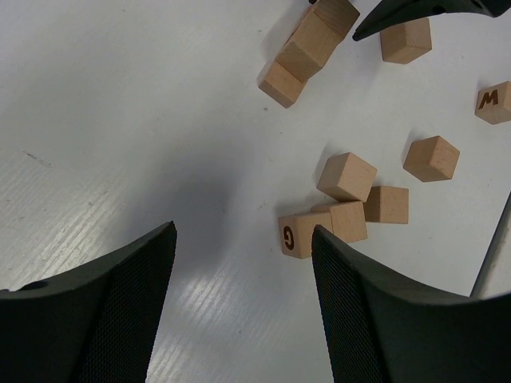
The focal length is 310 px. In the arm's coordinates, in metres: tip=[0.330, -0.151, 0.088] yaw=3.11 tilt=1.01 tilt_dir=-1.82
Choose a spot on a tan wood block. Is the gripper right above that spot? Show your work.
Tan wood block: at (493, 100)
Going straight down, the gripper lands at: (210, 227)
Error right in the image: about 0.291 m
Error up in the image: about 0.134 m
Image right, in the arm's axes = (cos(yaw), sin(yaw)) = (cos(3.11), sin(3.11)) = (-1.000, 0.032)
Image up, in the arm's axes = (-sin(yaw), cos(yaw)) = (-0.032, -1.000)
Move = error right * image right + error up * image up = 0.291 * (-1.000, 0.032) + 0.134 * (-0.032, -1.000) = (-0.295, -0.125) m
Target = tip + move = (0.330, -0.151) + (-0.295, -0.125) = (0.035, -0.276) m
Distance to move = sqrt((-0.295)^2 + (-0.125)^2) = 0.320 m
Lined up (within 0.02 m)? 0.320 >= 0.02, so no
